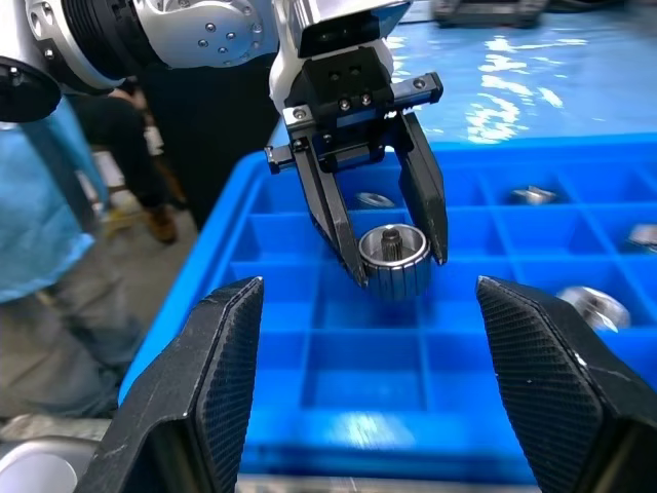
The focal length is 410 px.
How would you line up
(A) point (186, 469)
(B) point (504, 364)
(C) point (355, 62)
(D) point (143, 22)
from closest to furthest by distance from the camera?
(A) point (186, 469) < (B) point (504, 364) < (C) point (355, 62) < (D) point (143, 22)

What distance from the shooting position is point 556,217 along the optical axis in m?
0.252

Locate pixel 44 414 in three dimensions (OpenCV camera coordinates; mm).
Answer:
(-636, 376, 910)

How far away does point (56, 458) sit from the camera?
12.47 inches

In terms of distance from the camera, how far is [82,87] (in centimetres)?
26.2

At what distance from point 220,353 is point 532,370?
0.194ft

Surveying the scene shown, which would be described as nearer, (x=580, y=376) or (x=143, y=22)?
(x=580, y=376)

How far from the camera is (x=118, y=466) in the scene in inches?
2.11

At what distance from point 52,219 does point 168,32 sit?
2.022 ft

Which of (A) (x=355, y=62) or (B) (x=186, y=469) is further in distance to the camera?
(A) (x=355, y=62)

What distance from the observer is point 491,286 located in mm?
97

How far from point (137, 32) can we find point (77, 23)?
3.4cm

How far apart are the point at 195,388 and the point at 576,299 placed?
213 mm

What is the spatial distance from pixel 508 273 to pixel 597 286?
52 mm

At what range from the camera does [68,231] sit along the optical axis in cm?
73.7

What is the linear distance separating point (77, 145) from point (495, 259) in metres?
0.755

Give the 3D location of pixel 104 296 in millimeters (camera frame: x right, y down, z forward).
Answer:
(-495, 106, 903)

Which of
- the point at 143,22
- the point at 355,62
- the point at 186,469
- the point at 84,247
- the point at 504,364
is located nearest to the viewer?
the point at 186,469

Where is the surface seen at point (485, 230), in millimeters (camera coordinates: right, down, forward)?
(102, -12, 256)

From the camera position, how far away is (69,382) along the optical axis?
34.91 inches

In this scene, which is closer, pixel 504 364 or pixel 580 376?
pixel 580 376

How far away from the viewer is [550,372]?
0.071 meters

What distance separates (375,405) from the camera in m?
0.193
